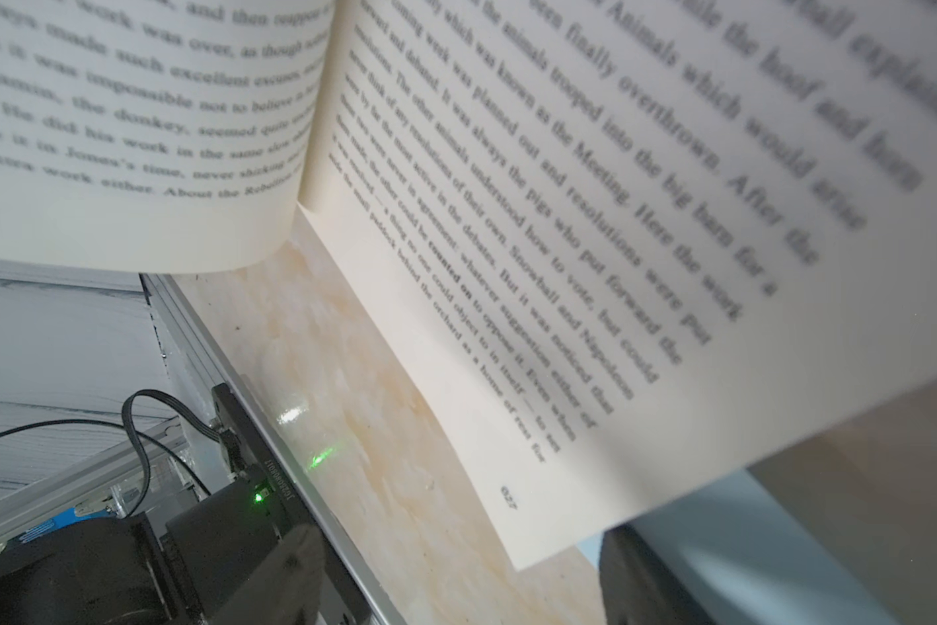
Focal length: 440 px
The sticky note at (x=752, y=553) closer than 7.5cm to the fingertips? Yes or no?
Yes.
